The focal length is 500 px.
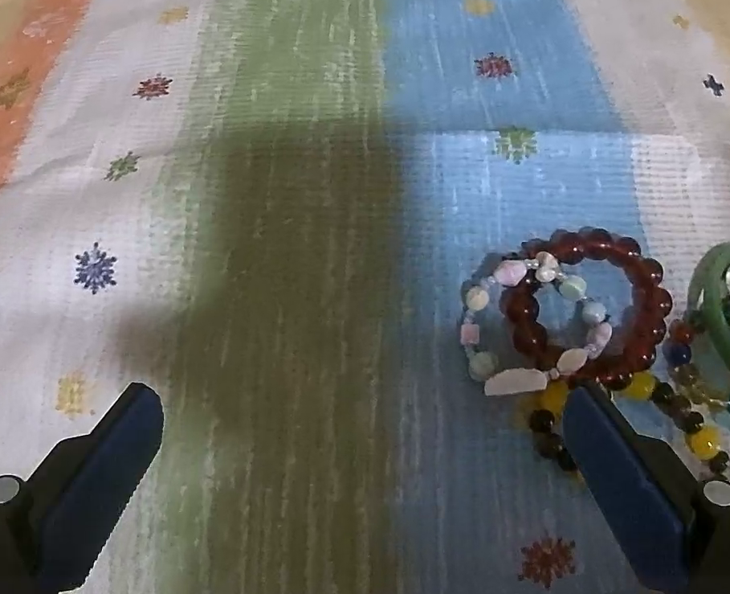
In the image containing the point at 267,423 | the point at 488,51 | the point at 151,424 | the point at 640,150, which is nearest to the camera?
the point at 151,424

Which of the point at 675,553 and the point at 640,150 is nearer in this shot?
the point at 675,553

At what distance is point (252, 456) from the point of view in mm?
172

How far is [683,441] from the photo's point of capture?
0.537 ft

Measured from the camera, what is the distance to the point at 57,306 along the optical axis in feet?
0.642

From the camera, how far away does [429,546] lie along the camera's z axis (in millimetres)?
159

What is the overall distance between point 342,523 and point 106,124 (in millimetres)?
230

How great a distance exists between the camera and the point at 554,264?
0.186 meters

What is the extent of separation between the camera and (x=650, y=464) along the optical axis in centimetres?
7.5

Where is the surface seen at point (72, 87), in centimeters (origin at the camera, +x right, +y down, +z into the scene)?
(-18.2, -12.6, 24.7)

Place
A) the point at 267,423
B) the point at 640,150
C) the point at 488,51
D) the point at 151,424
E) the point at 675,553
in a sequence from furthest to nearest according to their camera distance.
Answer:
the point at 488,51
the point at 640,150
the point at 267,423
the point at 151,424
the point at 675,553

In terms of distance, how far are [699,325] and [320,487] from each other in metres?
0.169

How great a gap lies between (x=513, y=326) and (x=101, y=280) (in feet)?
0.580

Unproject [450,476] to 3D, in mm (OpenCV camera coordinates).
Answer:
(31, 65, 169)

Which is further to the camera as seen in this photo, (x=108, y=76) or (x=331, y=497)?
(x=108, y=76)

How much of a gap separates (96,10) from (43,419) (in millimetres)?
281

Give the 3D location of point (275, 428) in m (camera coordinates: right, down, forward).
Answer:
(-0.033, 0.049, 0.176)

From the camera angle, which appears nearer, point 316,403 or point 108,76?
point 316,403

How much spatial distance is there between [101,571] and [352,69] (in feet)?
0.854

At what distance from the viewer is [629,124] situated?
212 millimetres

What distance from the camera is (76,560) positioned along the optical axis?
6.7 cm

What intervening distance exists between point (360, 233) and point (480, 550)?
13.4cm

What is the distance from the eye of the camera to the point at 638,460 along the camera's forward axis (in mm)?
77
